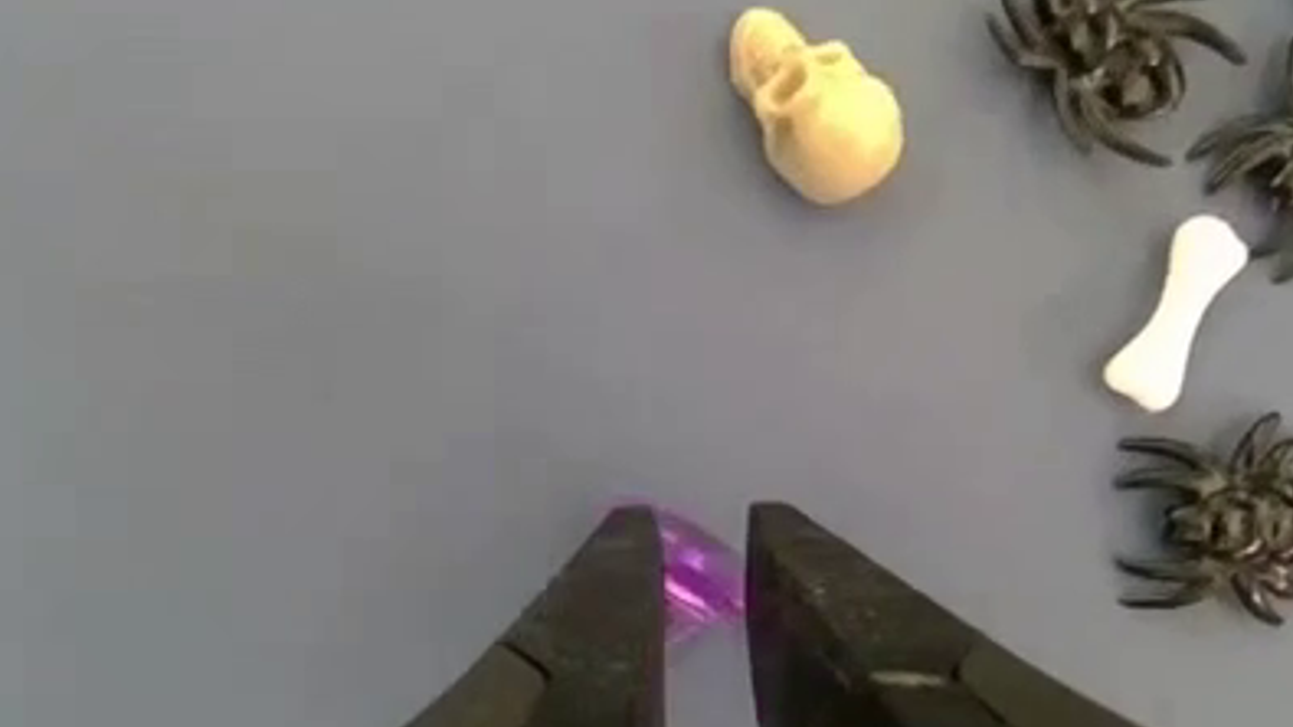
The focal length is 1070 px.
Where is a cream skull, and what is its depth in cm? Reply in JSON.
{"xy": [829, 116], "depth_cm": 12.0}
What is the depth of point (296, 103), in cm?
12.6
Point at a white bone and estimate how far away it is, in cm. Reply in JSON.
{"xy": [1206, 257], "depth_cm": 13.5}
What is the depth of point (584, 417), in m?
0.130
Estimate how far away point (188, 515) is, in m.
0.125
